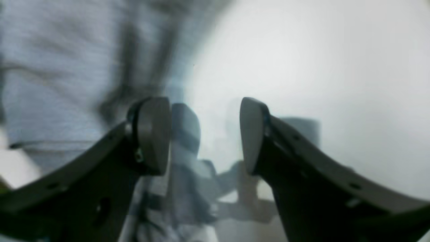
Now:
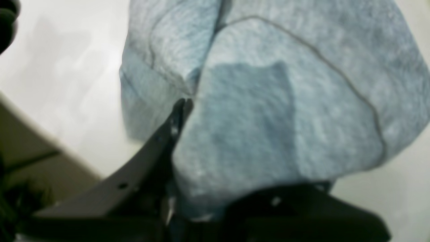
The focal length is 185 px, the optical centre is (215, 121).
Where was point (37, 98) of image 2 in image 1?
out of view
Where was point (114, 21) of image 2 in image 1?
out of view
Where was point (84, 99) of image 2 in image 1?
out of view
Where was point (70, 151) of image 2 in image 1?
out of view
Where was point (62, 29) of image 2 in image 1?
out of view
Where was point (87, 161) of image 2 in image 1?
out of view
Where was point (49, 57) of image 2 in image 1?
out of view
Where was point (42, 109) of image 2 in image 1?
out of view
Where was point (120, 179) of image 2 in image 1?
on the gripper
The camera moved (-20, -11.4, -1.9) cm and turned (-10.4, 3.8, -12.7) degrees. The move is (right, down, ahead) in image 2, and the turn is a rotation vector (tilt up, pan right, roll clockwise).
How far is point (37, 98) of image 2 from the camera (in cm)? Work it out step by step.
In image 1: out of view, so can't triangulate
Depth ≈ 27.8 cm
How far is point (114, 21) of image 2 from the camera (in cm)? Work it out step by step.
In image 1: out of view, so can't triangulate
Depth ≈ 20.9 cm
